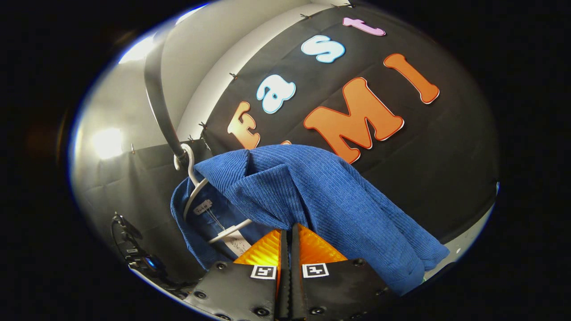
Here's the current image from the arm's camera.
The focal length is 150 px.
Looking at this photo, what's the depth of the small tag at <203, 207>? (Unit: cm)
I'd estimate 21.8 cm.
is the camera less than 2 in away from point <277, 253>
No.
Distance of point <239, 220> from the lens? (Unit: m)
Somewhere near 0.220 m.
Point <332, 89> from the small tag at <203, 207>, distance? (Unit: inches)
Straight line: 27.3 in.
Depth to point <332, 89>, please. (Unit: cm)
Estimated at 55.7 cm.
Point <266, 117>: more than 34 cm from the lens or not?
Yes.
